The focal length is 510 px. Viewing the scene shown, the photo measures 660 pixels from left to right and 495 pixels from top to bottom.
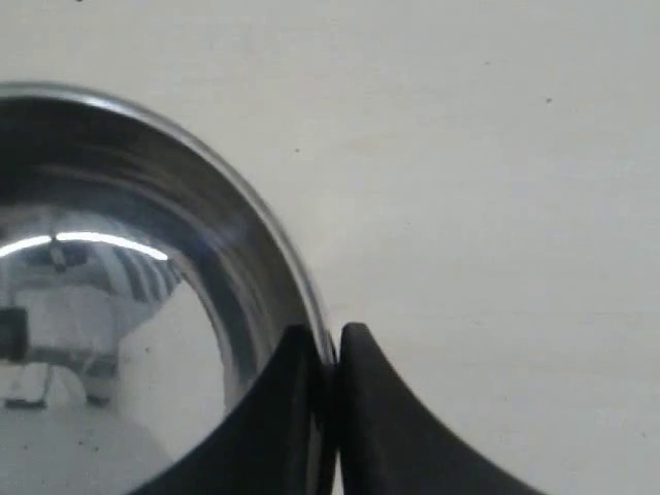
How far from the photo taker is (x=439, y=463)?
0.216ft

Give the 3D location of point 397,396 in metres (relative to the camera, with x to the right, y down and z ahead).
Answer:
(0.011, 0.028, 0.085)

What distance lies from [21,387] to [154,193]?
64mm

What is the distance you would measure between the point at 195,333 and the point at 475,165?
10.2cm

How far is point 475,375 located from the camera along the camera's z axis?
0.516 feet

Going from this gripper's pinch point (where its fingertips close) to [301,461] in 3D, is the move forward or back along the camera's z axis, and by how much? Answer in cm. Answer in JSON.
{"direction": "back", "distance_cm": 5.4}

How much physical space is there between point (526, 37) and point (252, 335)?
0.13m

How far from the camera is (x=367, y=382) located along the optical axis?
3.52 inches

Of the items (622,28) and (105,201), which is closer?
(105,201)

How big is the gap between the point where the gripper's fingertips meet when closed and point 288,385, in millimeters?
33

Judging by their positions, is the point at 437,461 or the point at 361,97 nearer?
the point at 437,461

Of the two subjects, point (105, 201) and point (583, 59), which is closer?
point (105, 201)

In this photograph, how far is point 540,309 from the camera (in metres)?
0.16

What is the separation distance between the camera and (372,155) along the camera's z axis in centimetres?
16.9

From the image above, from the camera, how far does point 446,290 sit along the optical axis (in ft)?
0.53

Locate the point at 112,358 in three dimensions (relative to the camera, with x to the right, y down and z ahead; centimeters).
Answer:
(-6.0, 3.6, 14.3)

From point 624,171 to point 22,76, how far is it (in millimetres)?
205

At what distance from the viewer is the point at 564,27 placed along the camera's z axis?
0.17 meters

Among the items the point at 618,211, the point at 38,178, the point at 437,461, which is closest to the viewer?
the point at 437,461

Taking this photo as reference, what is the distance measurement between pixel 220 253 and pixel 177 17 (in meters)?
0.09

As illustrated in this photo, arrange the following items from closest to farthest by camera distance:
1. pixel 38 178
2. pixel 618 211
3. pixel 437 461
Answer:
pixel 437 461 < pixel 38 178 < pixel 618 211

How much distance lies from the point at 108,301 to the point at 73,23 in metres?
0.10

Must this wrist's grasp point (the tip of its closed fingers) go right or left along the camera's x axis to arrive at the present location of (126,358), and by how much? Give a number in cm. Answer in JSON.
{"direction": "left", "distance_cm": 5.6}

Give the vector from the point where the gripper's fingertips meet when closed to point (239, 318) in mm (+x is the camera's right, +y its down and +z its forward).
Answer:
(-25, -6, 25)

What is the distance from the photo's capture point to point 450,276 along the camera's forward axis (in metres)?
0.16

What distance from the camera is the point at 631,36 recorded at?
16.8 cm

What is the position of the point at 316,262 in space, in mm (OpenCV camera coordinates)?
(-4, 11, 165)
